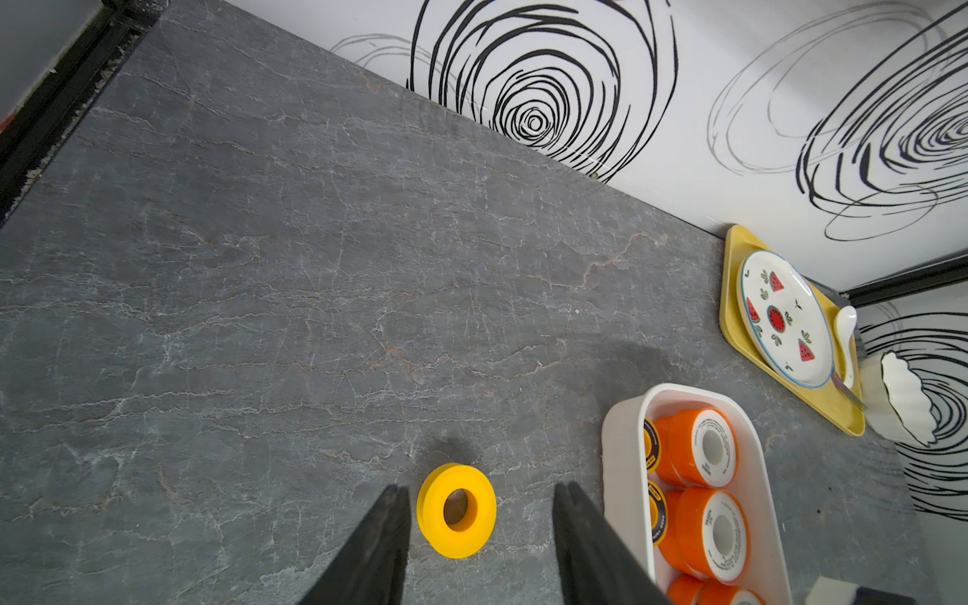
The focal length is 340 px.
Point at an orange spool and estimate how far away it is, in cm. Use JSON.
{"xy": [711, 530], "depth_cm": 30.5}
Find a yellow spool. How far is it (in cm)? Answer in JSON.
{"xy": [455, 540], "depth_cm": 24.6}
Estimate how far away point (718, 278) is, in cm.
51.7
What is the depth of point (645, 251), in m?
0.47
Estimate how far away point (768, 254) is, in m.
0.55
